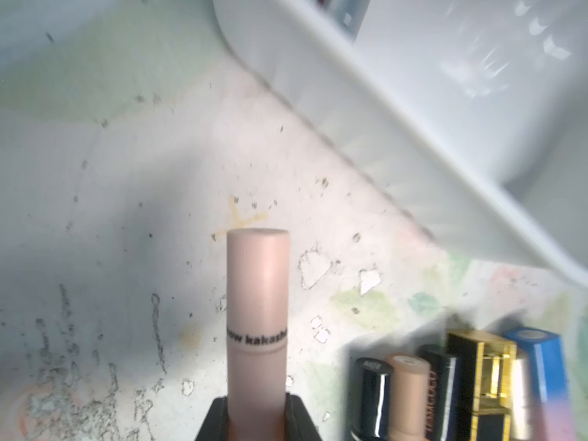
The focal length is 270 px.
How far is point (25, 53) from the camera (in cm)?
13.2
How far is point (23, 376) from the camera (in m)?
0.136
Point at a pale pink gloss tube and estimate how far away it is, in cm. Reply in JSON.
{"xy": [257, 247], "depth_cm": 7.0}
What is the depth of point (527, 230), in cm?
9.5
